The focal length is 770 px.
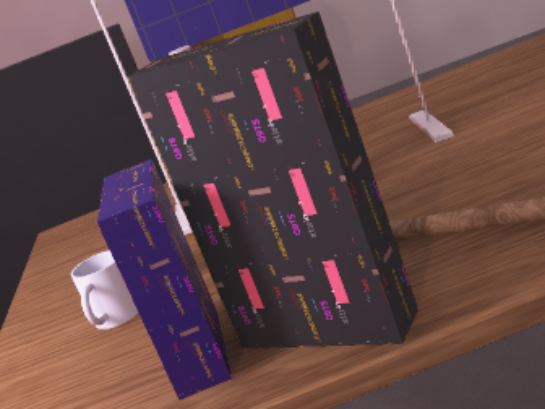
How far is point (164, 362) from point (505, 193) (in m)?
0.483

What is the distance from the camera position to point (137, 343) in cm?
96.3

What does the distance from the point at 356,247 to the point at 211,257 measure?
0.167 meters

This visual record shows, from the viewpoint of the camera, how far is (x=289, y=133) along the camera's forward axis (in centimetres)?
70.4

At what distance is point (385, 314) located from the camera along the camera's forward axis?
2.478ft

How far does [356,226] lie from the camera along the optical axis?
72.1 centimetres

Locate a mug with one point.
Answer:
(102, 291)

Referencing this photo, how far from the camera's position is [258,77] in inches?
27.13

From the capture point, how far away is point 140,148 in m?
2.525

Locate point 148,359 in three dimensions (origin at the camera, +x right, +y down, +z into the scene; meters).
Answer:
(-0.147, 0.184, 0.915)

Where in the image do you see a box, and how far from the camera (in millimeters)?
[163, 278], 766 millimeters

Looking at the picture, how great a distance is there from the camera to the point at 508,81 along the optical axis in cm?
139.5

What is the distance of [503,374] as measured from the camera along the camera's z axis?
5.735 ft

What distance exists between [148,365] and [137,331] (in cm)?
10.0

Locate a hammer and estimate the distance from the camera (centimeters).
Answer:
(503, 213), 89.7 centimeters

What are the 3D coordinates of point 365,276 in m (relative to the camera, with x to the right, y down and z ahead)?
(0.089, 0.069, 0.744)

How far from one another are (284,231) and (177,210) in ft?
2.018
